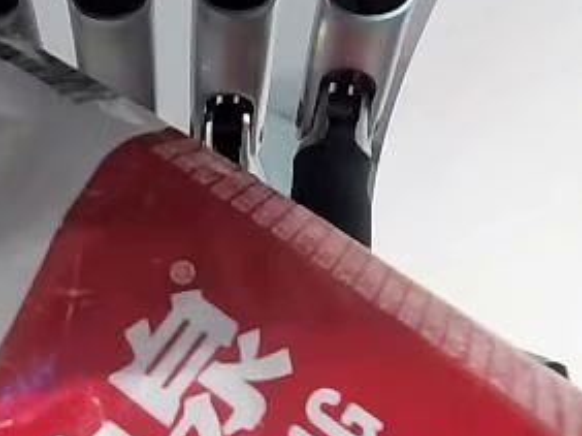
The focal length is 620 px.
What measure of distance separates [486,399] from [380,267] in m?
0.021

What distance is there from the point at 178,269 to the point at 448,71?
1.708 feet

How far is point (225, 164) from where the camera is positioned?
8.4cm

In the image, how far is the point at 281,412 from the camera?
0.066m

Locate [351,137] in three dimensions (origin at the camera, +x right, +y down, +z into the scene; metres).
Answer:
(0.012, -0.017, 0.143)

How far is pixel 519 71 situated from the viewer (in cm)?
45.7

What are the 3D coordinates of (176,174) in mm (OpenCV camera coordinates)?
(-14, -5, 77)

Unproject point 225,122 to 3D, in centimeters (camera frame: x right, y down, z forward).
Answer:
(-1.6, -2.3, 15.3)

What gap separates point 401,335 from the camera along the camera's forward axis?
74 mm

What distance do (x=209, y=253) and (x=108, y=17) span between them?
8.3 centimetres

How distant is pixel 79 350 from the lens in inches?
2.68

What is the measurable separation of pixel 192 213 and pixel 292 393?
24 millimetres

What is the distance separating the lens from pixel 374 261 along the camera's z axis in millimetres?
85

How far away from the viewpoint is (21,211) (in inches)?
2.86

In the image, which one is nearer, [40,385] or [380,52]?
[40,385]

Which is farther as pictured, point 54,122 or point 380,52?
point 380,52

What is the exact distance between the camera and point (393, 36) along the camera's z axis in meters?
0.143

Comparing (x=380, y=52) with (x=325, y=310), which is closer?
(x=325, y=310)

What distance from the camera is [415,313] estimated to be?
7.9 centimetres

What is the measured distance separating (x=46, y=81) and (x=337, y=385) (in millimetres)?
54

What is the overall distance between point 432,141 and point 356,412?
0.486 m
